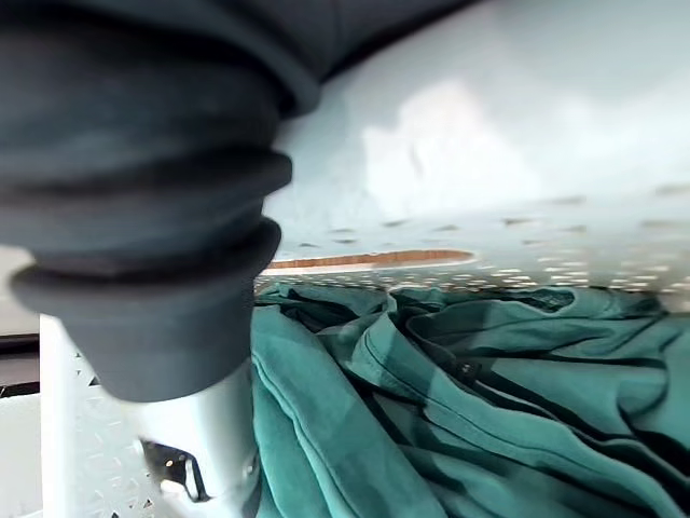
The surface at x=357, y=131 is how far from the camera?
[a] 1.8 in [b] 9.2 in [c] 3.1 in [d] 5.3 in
c
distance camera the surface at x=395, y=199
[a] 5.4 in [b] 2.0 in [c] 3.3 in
c
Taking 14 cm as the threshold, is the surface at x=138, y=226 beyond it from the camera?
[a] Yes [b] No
b
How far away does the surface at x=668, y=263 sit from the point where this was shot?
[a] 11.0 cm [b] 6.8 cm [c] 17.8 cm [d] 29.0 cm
a
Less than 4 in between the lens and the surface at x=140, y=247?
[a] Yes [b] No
a
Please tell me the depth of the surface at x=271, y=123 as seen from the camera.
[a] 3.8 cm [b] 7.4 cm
b
